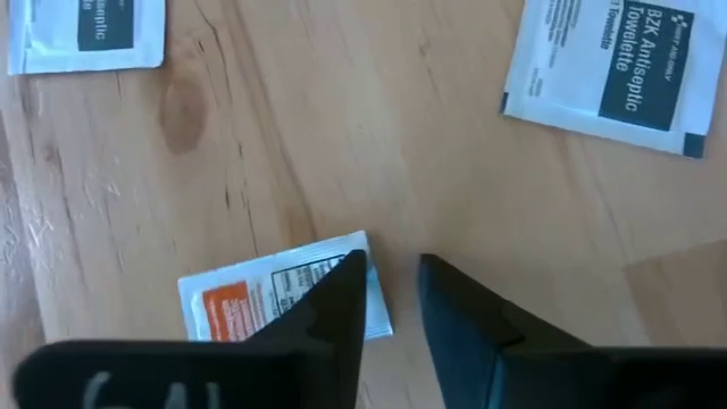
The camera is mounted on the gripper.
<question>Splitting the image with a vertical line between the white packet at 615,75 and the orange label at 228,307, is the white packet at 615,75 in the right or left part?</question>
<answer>Right.</answer>
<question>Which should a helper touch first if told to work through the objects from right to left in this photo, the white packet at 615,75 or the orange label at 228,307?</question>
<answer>The white packet.</answer>
